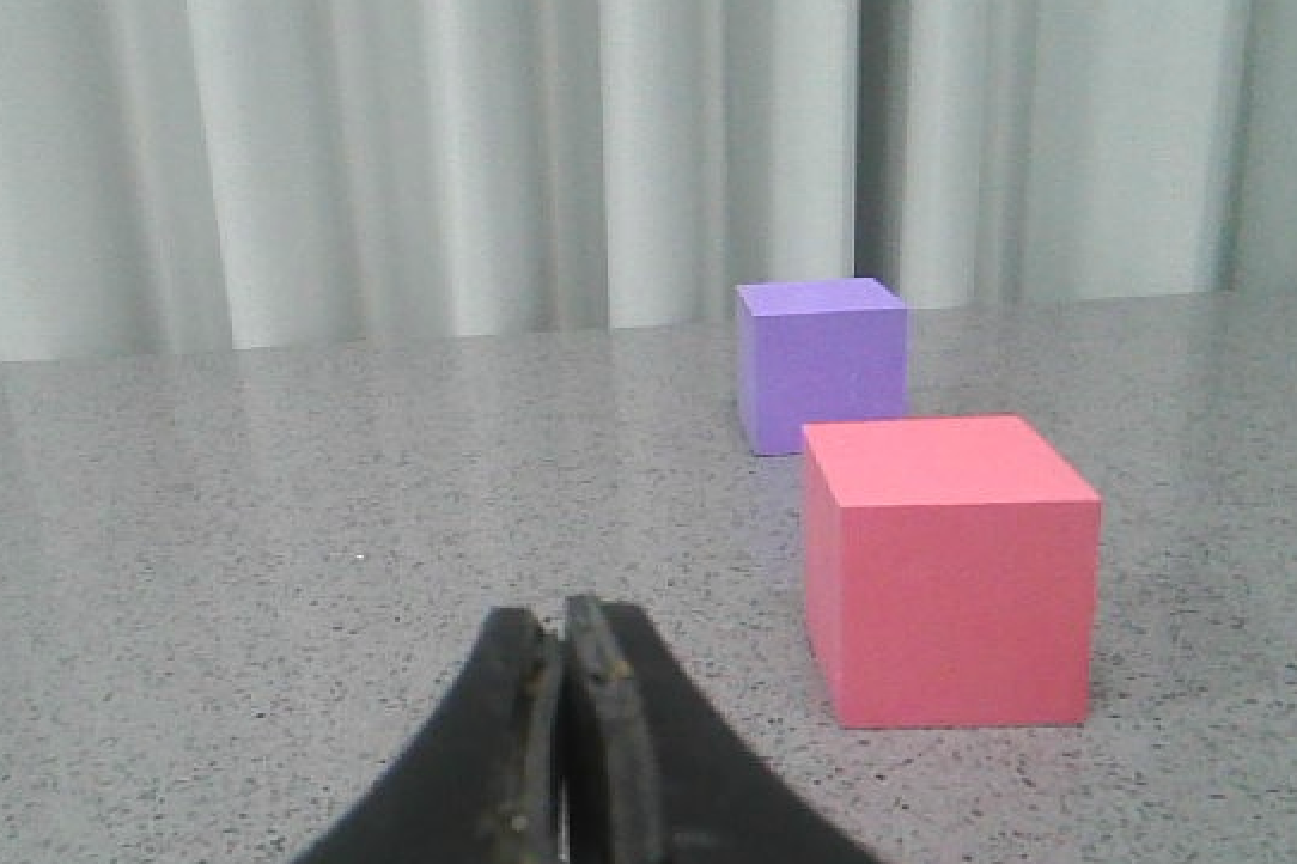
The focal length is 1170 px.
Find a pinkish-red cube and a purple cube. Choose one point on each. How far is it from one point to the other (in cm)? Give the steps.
Pinkish-red cube: at (948, 527), depth ≈ 27.6 cm
Purple cube: at (821, 343), depth ≈ 47.0 cm
Gap in the image plane ≈ 5.7 cm
Depth gap = 47.0 − 27.6 = 19.4 cm
Straight-line distance = √(gap in the image plane² + depth gap²) = √(5.7² + 19.4²) = 20.2 cm
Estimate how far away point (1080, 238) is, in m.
0.721
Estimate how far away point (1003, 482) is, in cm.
28.3
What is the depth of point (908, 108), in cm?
69.1
